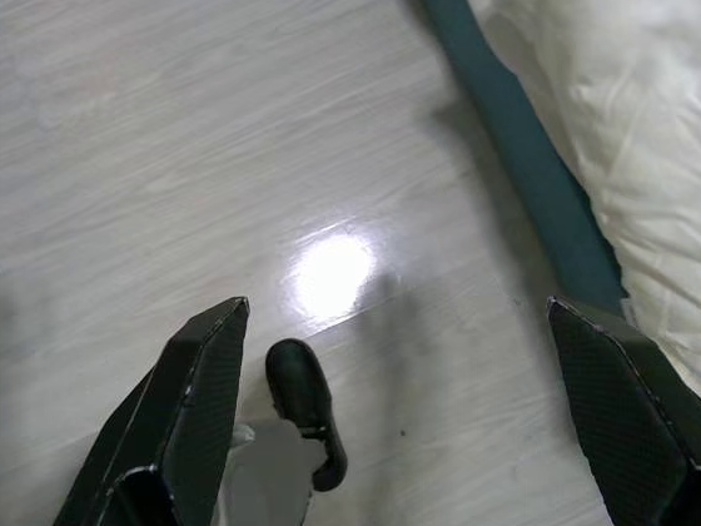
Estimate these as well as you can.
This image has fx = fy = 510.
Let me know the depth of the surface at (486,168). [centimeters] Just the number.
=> 66.6
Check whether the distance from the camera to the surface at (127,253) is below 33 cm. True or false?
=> false
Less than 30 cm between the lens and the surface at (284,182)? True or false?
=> false
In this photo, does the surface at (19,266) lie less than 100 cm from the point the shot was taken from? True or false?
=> true
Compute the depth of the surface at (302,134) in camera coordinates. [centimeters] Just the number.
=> 66.8
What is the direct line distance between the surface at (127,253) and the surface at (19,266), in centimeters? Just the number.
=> 14.4
